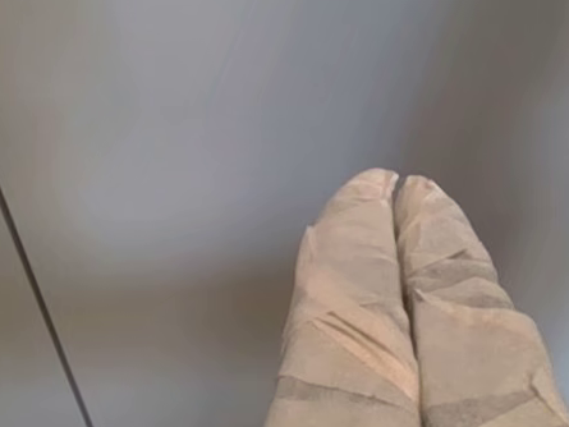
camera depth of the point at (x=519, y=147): 22 in
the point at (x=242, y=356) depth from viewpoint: 25 in
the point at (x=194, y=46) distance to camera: 18 in
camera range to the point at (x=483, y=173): 22 in
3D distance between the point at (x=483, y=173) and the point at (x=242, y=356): 9 in
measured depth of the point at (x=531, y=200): 24 in
